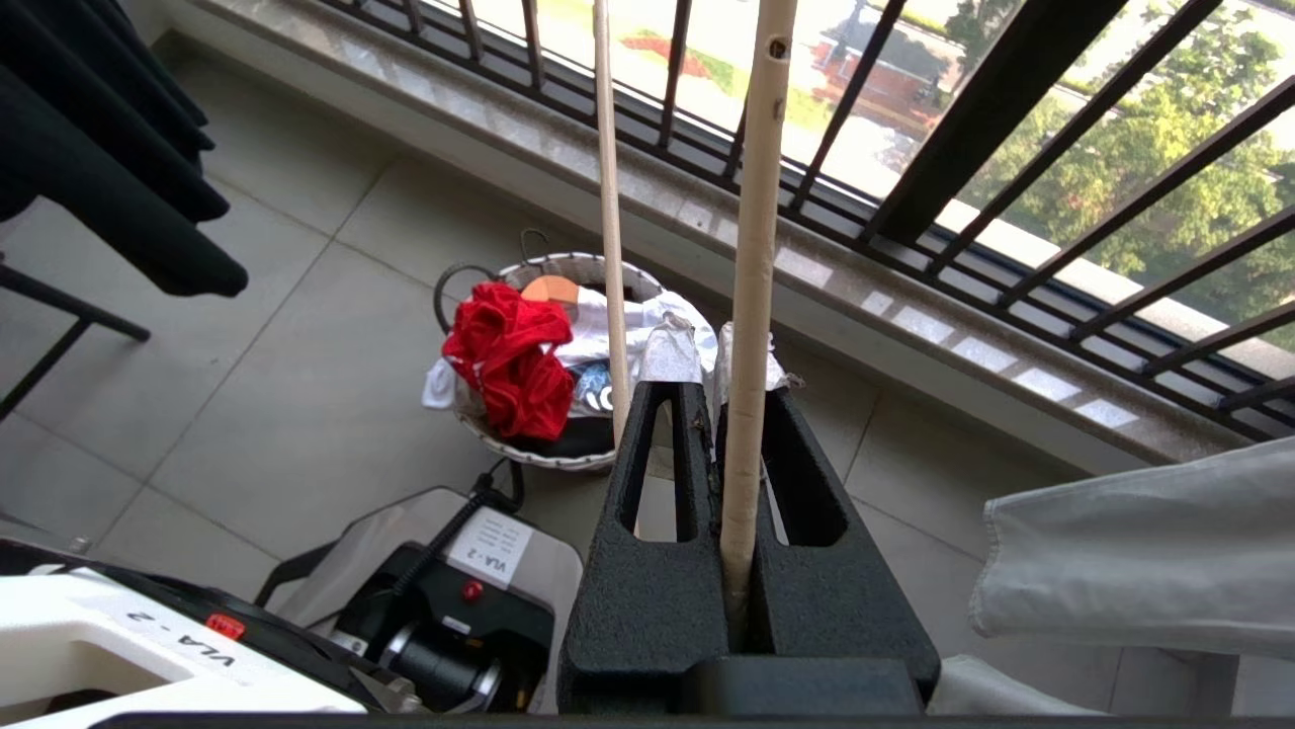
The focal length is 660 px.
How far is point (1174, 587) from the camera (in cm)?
55.7
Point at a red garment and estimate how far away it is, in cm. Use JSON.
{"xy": [519, 378], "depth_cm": 92.6}
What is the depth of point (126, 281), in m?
1.369
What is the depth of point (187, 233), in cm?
73.7
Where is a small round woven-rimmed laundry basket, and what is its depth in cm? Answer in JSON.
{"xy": [578, 266], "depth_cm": 107.3}
